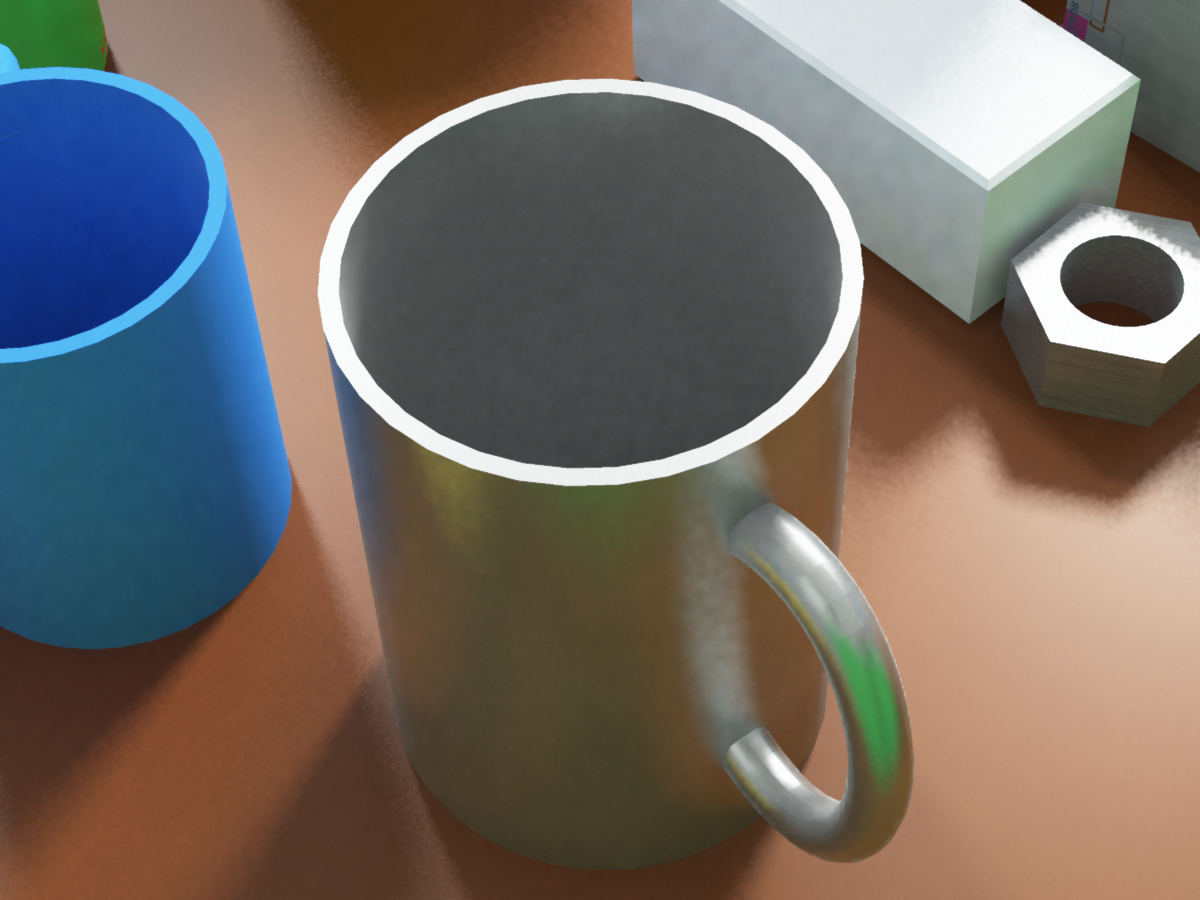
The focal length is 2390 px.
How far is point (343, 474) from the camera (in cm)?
47.8
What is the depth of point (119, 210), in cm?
45.4
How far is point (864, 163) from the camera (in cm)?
49.2
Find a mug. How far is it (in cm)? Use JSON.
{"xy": [629, 586], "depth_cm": 35.3}
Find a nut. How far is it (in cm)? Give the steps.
Location: (1090, 350)
Opposite edges: (1088, 414), (1125, 210)
Size in pixels = sqrt((1125 - 1088)^2 + (414 - 210)^2) = 207 px
True size: about 4.3 cm
Distance = focal length * true size / size in pixels = 2390 * 4.3 / 207 = 49.6 cm
